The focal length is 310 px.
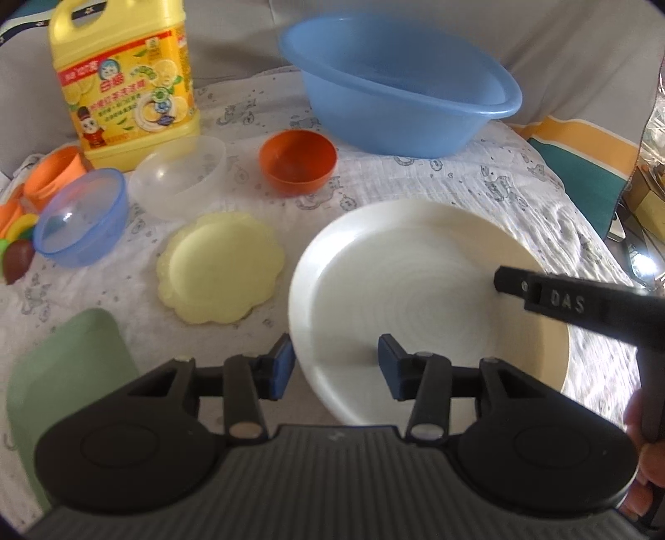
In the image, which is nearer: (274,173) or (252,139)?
(274,173)

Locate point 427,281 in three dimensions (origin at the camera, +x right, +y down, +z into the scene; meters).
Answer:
(0.059, 0.009, 0.193)

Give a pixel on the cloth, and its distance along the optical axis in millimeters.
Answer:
[457, 183], 288 millimeters

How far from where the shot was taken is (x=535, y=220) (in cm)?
26.7

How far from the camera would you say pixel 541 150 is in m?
0.395

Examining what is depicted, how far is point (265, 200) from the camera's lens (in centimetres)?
25.8

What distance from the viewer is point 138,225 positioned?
233 mm

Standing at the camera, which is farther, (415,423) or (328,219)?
(328,219)

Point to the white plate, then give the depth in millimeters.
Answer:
(395, 266), 196 millimeters

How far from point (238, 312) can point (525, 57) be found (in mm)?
542

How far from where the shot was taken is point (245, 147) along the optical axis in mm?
296

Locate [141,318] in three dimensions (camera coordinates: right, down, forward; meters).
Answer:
(-0.137, 0.037, 0.186)

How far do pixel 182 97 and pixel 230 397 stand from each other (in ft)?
0.969

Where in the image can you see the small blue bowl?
(81,216)

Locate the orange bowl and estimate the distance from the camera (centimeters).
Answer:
[297, 160], 26.7 centimeters

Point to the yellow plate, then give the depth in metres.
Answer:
[220,266], 0.215 metres

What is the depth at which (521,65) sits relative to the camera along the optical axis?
0.354 meters

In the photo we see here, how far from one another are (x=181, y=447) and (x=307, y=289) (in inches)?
5.05

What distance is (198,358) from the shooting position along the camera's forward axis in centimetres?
17.6

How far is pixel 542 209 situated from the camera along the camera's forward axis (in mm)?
281

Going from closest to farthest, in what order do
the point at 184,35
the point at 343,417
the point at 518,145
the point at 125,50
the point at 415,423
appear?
the point at 415,423 → the point at 343,417 → the point at 125,50 → the point at 184,35 → the point at 518,145

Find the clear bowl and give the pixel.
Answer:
(179,183)

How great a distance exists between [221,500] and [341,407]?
0.353 ft
